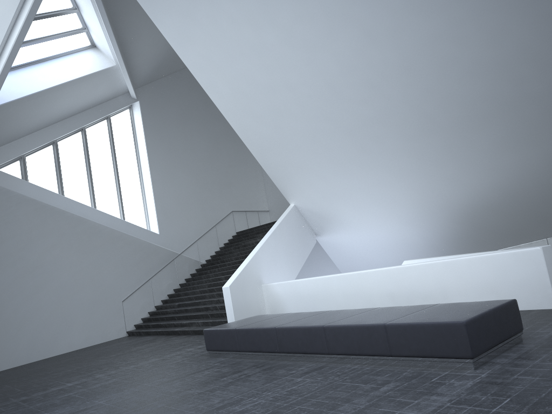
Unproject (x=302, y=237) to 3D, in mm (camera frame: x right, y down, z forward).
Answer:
(1013, 1177, 18153)

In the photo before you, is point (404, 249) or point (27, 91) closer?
point (27, 91)

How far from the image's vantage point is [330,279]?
12.2m

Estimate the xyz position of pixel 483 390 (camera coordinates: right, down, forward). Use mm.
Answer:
(2098, 1848, 4827)

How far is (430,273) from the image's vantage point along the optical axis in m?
10.1

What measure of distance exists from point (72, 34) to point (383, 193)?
11.4 metres

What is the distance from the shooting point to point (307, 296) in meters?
12.9

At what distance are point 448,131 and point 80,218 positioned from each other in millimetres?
12725

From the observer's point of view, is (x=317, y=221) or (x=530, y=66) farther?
(x=317, y=221)

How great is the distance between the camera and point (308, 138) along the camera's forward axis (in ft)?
45.0

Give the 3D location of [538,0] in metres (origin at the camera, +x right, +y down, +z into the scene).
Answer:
(3.99, -3.13, 7.26)

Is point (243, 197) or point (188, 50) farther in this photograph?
point (243, 197)

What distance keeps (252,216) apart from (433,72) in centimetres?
1727

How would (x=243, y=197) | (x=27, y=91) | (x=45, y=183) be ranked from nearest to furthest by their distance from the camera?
1. (x=27, y=91)
2. (x=45, y=183)
3. (x=243, y=197)

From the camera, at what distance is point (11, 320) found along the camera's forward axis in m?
14.4

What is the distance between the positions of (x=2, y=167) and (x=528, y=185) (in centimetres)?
1550

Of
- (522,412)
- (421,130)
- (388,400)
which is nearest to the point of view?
(522,412)

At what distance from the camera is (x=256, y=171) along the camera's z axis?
27136mm

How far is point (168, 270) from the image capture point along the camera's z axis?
2001cm

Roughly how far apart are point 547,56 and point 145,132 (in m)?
16.2

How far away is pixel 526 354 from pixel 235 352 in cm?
508

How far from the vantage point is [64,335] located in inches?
615

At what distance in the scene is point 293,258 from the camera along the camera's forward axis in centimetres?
1695
